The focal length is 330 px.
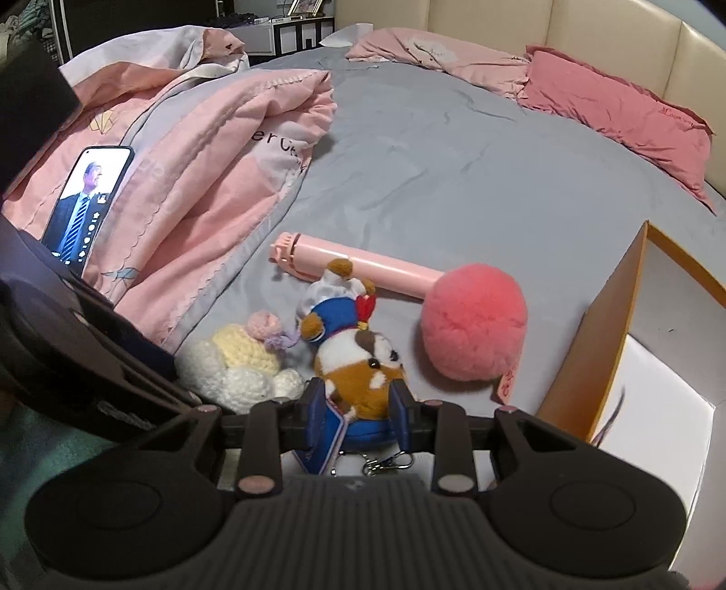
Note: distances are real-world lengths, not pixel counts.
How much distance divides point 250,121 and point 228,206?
10.0 cm

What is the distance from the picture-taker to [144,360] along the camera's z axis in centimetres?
16.6

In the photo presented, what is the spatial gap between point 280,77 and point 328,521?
0.450 m

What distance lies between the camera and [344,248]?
0.959 ft

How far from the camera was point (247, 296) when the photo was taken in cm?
30.3

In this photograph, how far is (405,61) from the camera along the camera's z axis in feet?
3.003

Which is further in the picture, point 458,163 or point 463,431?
point 458,163

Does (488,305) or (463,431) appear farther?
(488,305)

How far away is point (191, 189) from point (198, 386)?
0.205 m

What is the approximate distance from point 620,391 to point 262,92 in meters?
0.480

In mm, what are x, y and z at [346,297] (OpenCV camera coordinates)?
(-8, -5, 241)

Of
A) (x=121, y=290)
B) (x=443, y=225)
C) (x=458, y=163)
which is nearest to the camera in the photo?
(x=121, y=290)

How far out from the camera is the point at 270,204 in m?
0.363

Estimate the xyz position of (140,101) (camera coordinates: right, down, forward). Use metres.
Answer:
(-0.262, -0.246, 0.296)

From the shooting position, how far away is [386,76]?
79.9cm

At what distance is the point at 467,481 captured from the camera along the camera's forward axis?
0.057m

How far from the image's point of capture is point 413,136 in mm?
527

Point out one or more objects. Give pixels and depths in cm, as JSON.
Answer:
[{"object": "pink pompom", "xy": [474, 334], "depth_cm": 20.7}, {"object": "grey bed", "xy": [454, 173], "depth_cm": 45.3}, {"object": "brown-and-white plush keychain", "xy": [359, 363], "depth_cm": 20.0}, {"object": "pink quilt", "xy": [204, 150], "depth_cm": 29.2}, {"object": "crocheted toy", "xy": [241, 363], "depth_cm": 19.8}]
